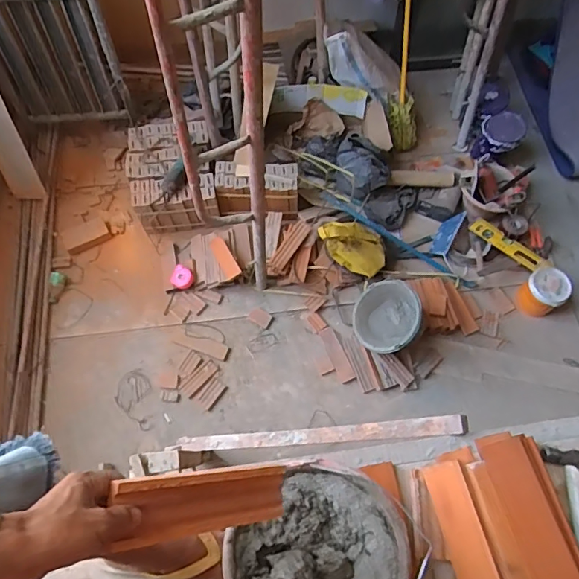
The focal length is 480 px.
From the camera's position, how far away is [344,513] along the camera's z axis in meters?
0.680

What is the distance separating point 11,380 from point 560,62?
110.04 inches

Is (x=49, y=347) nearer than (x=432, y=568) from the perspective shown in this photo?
No

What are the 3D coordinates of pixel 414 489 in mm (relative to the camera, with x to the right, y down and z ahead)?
(208, 331, 802)

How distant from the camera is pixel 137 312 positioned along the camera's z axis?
6.672ft

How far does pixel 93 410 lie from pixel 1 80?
1.519m

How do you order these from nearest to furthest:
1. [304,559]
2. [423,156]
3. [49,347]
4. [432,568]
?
[304,559] → [432,568] → [49,347] → [423,156]

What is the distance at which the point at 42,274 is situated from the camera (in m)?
2.059

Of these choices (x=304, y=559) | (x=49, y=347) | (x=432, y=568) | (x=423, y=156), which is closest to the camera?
(x=304, y=559)

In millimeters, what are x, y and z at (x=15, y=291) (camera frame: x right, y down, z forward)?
(-1153, 8, 2034)

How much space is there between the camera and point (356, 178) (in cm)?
208.0

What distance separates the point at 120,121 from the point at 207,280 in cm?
100.6

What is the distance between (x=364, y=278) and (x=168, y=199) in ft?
2.870

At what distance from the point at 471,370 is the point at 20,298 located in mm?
1865

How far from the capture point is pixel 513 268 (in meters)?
2.027

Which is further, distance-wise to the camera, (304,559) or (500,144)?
(500,144)

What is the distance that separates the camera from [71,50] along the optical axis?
6.854 ft

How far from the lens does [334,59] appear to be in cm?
206.1

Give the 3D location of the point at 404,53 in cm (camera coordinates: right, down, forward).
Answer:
(51.5, -105.5, 216.7)

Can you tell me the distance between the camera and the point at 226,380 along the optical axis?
1.905 metres

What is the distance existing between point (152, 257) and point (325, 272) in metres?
0.771

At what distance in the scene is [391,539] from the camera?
66.5cm

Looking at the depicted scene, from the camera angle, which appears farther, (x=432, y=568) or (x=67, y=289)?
(x=67, y=289)
